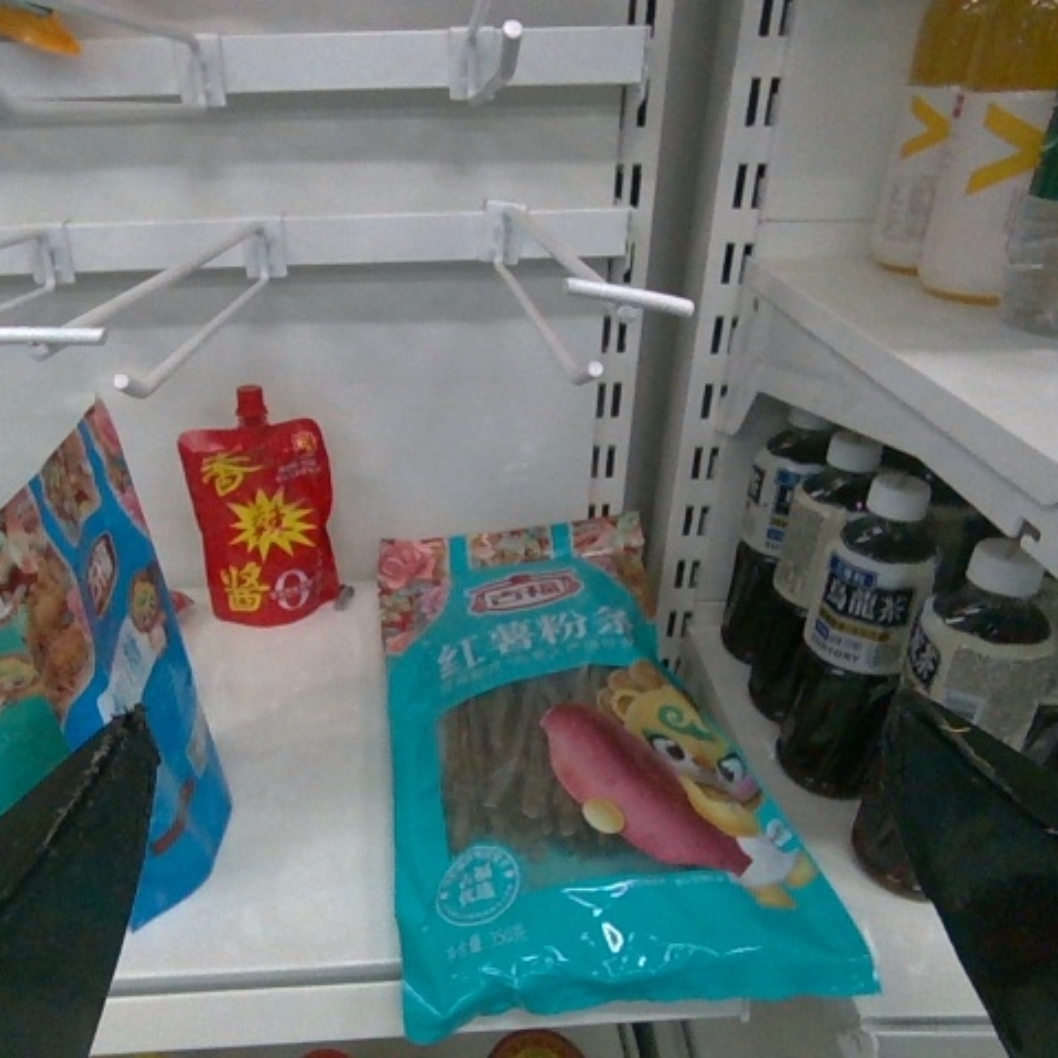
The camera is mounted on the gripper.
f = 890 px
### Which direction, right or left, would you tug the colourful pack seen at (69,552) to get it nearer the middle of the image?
right

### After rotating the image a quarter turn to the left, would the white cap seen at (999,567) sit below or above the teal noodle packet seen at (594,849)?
above

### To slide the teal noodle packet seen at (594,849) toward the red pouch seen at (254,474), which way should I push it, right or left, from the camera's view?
left

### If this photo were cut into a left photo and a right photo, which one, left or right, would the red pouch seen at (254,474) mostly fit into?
left

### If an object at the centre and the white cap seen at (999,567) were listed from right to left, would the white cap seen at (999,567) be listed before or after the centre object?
before

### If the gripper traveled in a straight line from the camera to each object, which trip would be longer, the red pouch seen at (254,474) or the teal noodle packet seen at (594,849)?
the red pouch

